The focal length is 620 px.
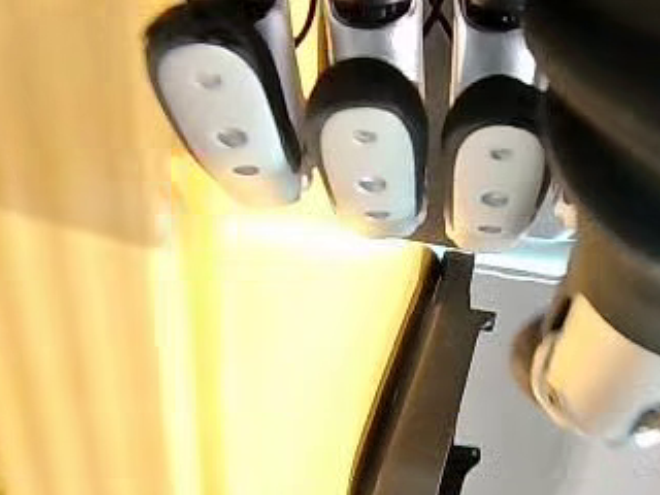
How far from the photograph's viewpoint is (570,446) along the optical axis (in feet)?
2.994

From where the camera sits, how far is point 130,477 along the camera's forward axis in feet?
0.595

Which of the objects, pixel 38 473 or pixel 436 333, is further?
pixel 436 333

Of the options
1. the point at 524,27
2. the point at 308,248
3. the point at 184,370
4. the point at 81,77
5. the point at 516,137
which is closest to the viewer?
the point at 524,27

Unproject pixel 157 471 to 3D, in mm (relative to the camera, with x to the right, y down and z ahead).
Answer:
(-45, 60, 176)

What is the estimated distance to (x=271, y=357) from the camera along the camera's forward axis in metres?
0.198

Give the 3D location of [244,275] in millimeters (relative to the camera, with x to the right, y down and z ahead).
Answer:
(-22, 8, 173)

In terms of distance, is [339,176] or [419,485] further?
[419,485]

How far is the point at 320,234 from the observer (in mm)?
220

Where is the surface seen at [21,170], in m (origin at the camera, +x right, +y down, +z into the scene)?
(-0.063, -0.016, 0.147)

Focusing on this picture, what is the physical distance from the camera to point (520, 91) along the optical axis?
0.318 feet

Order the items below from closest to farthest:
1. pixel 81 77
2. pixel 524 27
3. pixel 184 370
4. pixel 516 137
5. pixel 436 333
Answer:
pixel 524 27, pixel 516 137, pixel 81 77, pixel 184 370, pixel 436 333

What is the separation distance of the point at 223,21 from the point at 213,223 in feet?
0.221

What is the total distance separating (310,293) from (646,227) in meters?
0.167

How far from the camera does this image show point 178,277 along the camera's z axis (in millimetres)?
153

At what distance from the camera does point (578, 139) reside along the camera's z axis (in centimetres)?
6.5

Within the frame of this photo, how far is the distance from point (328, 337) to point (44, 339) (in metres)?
0.105

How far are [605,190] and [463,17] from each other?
0.053 meters

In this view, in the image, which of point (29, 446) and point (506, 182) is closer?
point (506, 182)

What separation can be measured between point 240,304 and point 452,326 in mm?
221

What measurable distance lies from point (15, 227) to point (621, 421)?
5.30 inches

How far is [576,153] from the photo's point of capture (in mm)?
64

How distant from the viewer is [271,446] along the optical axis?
209 mm
